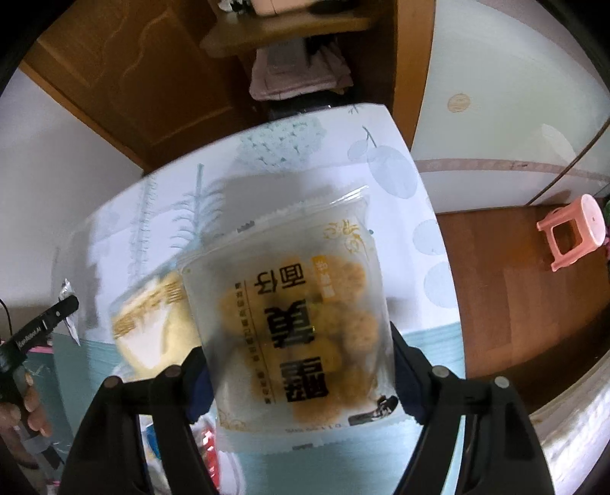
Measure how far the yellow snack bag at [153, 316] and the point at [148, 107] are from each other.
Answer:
Approx. 1.159 m
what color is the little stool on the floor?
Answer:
the little stool is pink.
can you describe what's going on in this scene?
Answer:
a black gripper is holding a clear plastic package of round, yellowish food with dark chinese lettering over a table with a white and teal patterned cover. other packages sit on the table behind it, and part of another black device with a hand near it shows at the left edge. around the table there's a wooden cabinet, a wood-look floor and a small plastic stool.
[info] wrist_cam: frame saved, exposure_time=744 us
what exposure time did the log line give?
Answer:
the log line gave an exposure time of 744 us.
